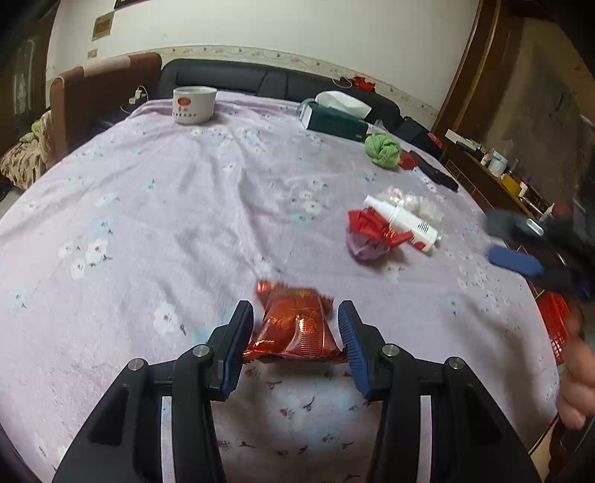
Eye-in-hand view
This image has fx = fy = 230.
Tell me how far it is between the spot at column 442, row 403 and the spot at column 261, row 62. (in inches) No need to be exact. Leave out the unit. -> 75
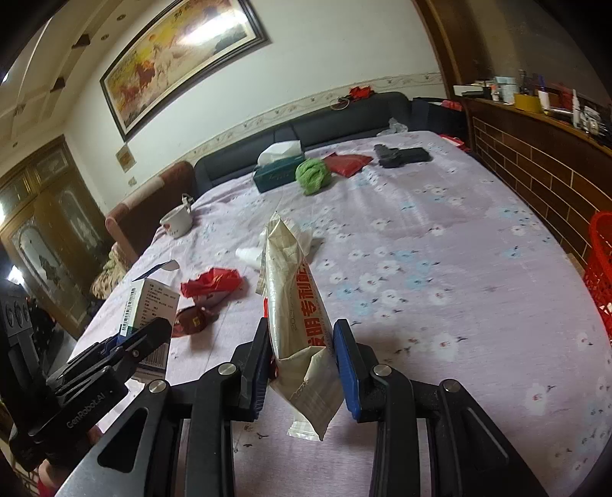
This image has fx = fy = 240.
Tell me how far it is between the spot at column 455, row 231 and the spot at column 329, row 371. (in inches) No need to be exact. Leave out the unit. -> 10
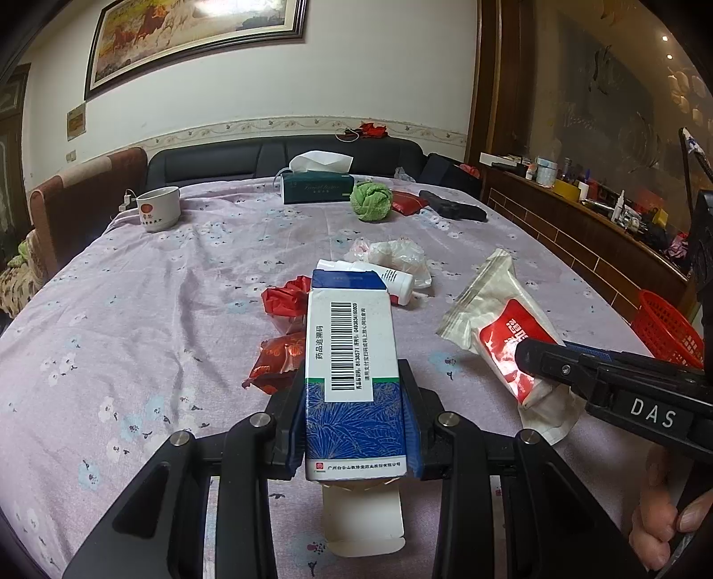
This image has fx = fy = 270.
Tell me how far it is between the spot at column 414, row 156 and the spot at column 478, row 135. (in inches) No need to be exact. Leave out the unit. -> 17
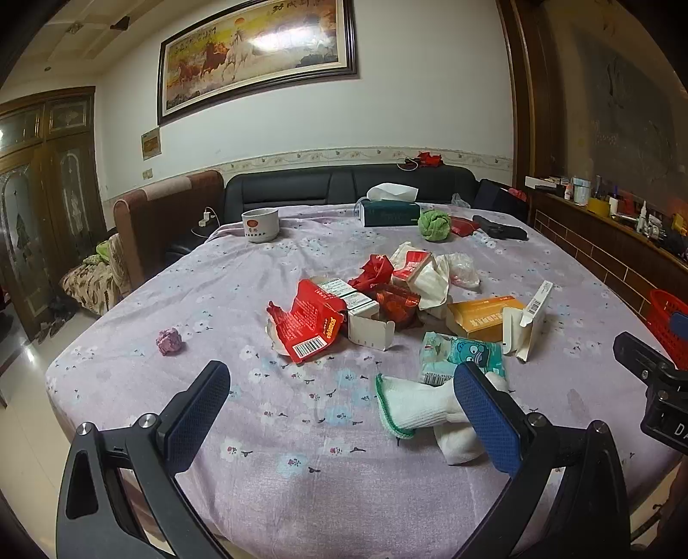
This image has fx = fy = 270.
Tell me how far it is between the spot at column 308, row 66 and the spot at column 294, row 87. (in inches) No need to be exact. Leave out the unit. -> 8
